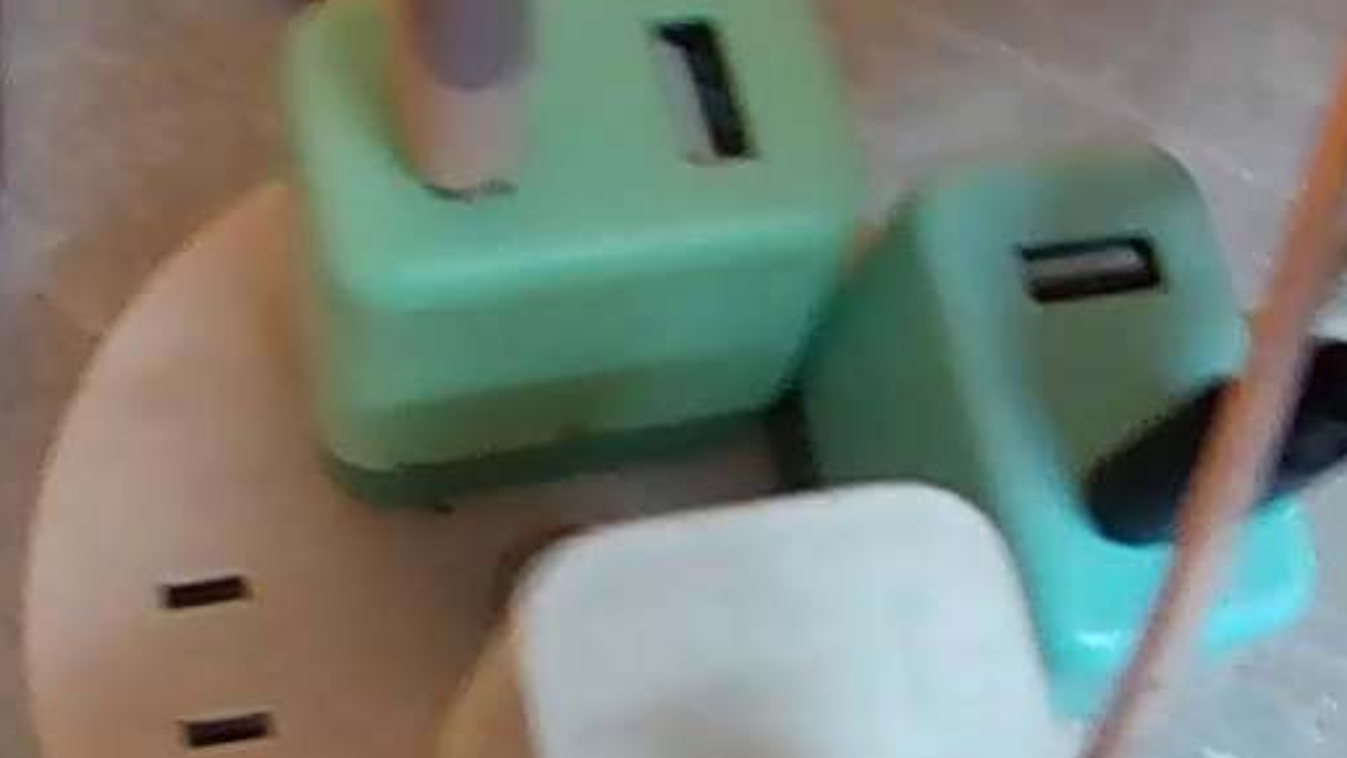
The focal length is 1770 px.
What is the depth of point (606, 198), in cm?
12.0
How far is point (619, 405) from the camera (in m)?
0.140
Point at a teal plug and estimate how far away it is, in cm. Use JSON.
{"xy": [617, 305], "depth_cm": 12.4}
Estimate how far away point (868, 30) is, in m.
0.218
